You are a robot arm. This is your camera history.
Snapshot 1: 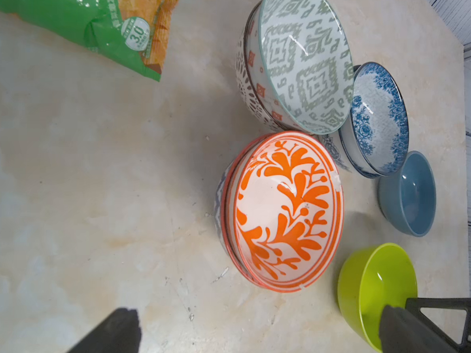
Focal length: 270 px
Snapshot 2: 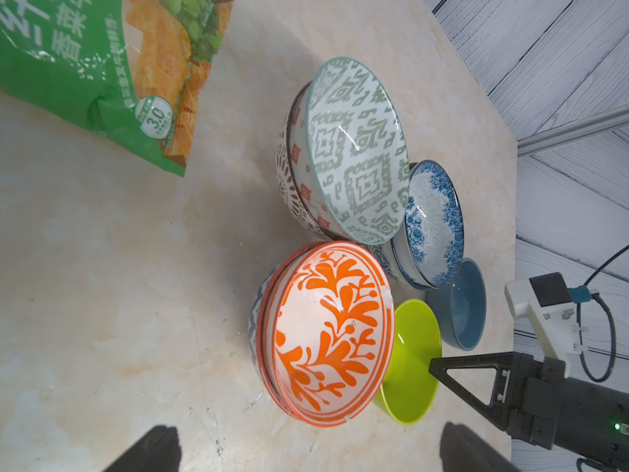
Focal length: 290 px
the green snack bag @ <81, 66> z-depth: 13.5 cm
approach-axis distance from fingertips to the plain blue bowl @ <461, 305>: 28.6 cm
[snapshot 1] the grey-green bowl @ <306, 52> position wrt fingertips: right: 5.7 cm / up: 6.0 cm / forward: 22.1 cm
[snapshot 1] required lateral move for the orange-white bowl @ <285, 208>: right
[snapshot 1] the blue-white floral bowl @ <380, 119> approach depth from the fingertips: 25.1 cm
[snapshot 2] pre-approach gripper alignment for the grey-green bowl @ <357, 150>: right: 5.1 cm / up: 6.1 cm
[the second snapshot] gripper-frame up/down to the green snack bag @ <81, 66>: up: 10.7 cm
